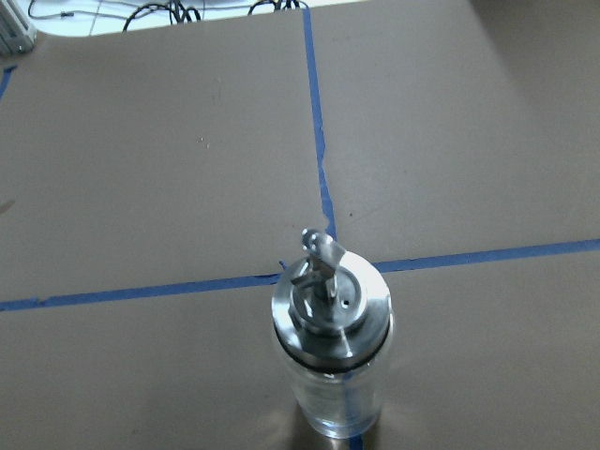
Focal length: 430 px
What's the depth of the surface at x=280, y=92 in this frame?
506 mm
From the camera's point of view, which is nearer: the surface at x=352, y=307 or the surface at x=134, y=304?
the surface at x=352, y=307
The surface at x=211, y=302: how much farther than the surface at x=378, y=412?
72 mm
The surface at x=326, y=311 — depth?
181 mm
